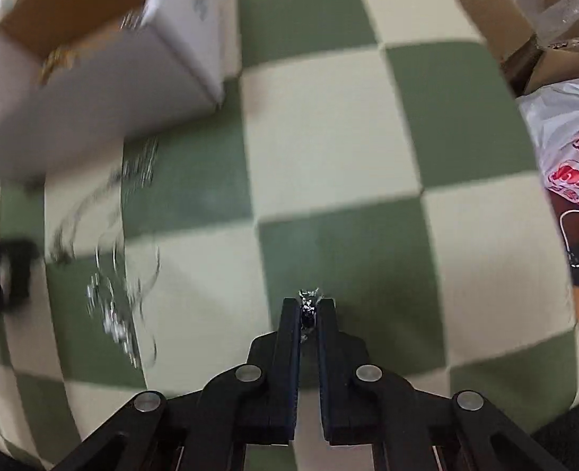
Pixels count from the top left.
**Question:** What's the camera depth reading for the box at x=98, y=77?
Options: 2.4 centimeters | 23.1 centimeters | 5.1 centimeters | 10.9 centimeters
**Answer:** 10.9 centimeters

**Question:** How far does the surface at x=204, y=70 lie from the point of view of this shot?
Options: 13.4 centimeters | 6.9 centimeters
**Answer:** 13.4 centimeters

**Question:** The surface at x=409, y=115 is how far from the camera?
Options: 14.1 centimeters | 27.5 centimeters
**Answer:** 14.1 centimeters

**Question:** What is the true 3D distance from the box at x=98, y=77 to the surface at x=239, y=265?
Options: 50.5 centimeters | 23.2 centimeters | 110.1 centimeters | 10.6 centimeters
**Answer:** 10.6 centimeters

